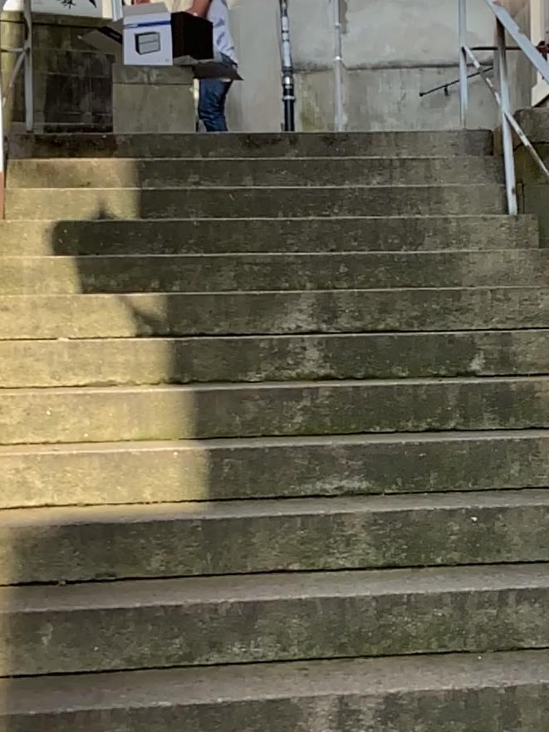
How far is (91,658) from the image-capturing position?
3.36 metres

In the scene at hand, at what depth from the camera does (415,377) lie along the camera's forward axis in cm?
457

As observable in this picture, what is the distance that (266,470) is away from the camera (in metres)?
4.01

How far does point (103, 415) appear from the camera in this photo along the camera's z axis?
431 cm

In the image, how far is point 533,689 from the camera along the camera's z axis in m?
3.22

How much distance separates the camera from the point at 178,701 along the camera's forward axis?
320cm

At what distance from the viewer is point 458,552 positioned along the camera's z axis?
144 inches

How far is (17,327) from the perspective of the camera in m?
4.85
